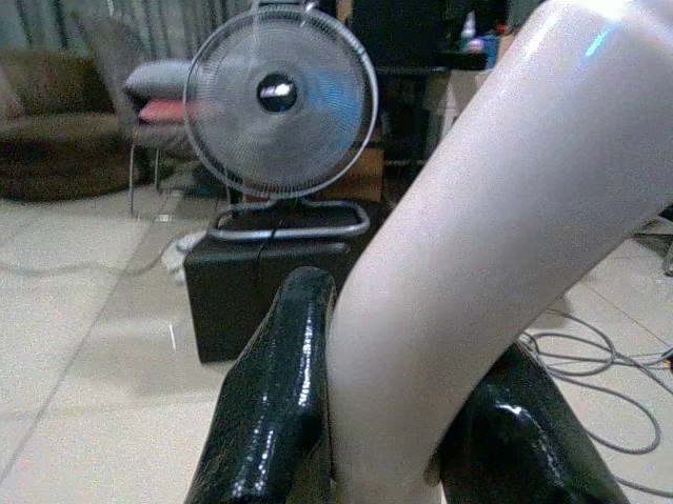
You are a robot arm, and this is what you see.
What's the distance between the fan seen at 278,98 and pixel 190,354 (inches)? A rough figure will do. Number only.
25
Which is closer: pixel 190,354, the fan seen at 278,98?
fan seen at 278,98
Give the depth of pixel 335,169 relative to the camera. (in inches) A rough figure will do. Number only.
37
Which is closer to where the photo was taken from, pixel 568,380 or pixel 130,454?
pixel 130,454
